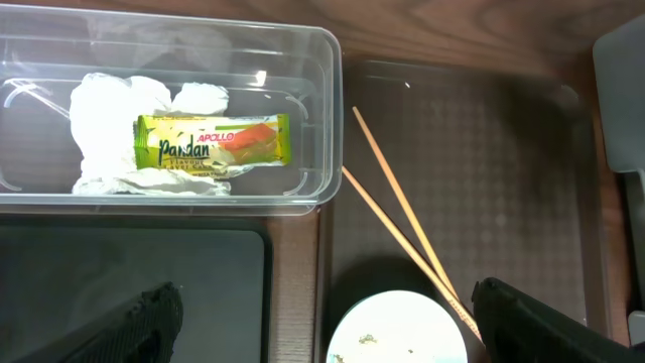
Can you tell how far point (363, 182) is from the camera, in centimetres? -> 33.3 centimetres
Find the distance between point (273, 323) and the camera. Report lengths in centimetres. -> 30.2 centimetres
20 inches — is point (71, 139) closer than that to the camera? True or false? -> True
